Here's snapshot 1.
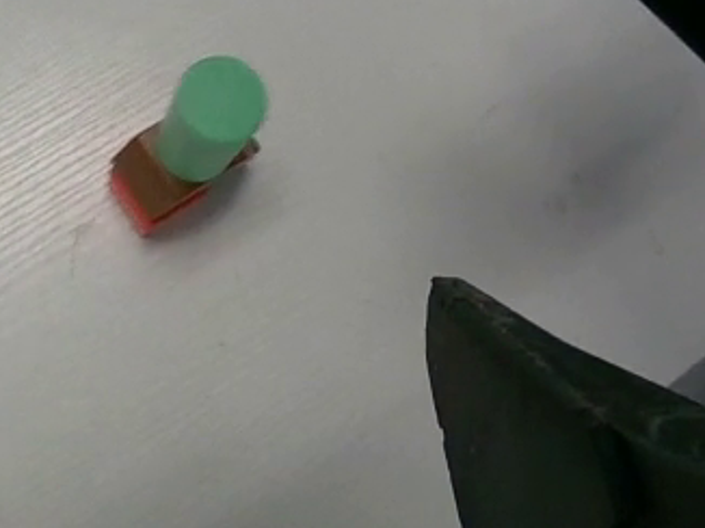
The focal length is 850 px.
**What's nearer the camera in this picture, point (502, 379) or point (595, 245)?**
point (502, 379)

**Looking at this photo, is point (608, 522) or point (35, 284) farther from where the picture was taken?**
point (35, 284)

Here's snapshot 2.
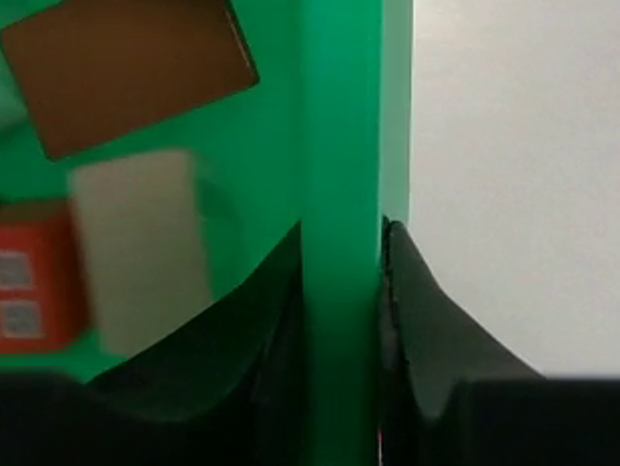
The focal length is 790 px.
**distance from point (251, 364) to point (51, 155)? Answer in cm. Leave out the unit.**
11.1

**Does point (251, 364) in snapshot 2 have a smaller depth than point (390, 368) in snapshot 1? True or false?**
True.

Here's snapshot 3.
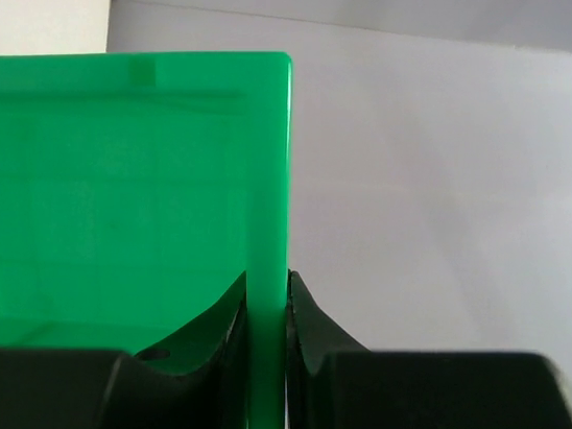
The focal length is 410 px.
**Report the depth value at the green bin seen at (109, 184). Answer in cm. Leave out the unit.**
18.3

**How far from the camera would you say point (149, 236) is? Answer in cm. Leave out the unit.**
18.6

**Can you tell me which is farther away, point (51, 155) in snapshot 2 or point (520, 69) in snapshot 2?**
point (520, 69) in snapshot 2

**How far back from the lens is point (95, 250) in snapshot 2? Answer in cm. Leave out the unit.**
18.9

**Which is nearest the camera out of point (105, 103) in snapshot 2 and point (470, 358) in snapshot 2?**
point (470, 358) in snapshot 2

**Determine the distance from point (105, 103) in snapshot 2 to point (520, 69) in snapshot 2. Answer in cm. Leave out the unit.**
14.2

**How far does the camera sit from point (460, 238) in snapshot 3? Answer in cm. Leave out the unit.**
63.8

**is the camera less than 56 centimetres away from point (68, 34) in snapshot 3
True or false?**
True.

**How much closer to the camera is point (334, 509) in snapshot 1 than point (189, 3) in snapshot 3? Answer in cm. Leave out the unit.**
24.0

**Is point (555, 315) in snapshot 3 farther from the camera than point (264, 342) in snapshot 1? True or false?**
True.

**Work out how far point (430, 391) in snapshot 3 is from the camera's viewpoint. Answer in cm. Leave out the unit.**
3.2

